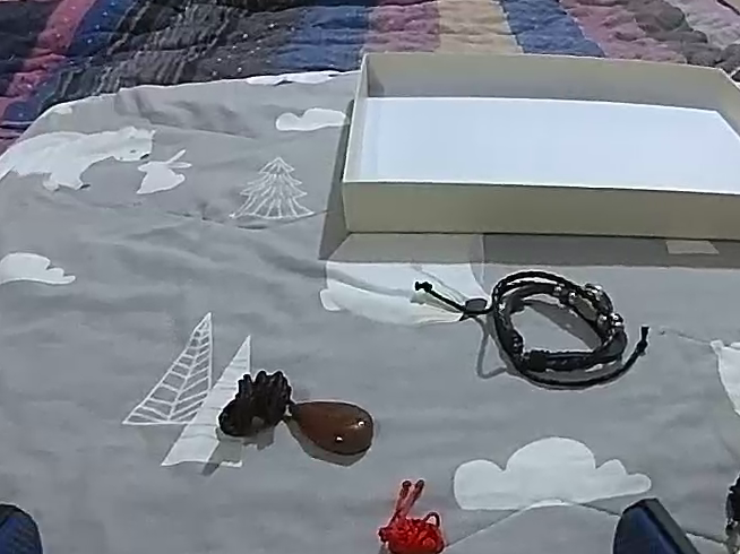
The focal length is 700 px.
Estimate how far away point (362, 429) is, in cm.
29.6
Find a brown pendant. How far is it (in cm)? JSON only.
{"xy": [333, 424], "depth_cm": 29.7}
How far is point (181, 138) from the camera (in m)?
0.553
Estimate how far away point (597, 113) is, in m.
0.543
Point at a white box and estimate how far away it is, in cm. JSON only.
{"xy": [458, 144], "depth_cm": 50.7}
